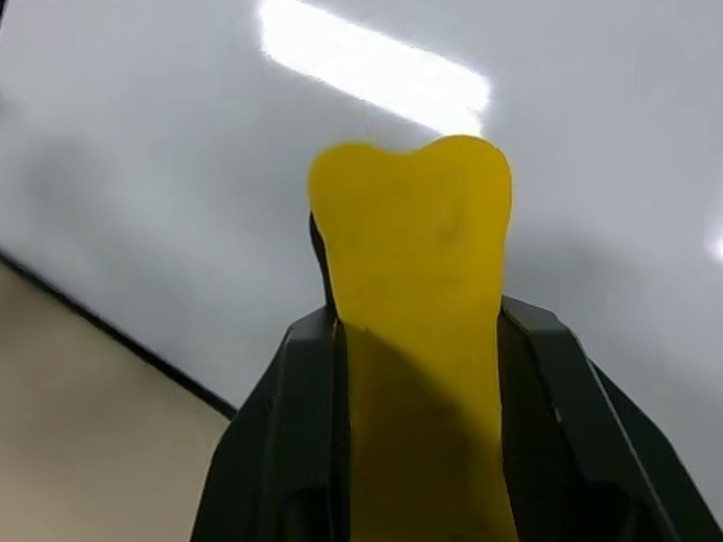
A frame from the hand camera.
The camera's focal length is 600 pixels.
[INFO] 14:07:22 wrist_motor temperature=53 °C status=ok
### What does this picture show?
A yellow object with a two-lobed, bone-like end sits between the black jaws of a gripper above a shiny white surface.

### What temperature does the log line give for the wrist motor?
The log gives a wrist motor temperature of 53 °C.

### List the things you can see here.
Black gripper jaws, a yellow object with a rounded two-lobed end, a glossy white surface with a dark edge, and a beige area beside it.

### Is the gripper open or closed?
Partly open, around an object

### Depth estimate for the spot at (412,360), please. Give it in mm.
The spot at (412,360) sits about 91 mm away.

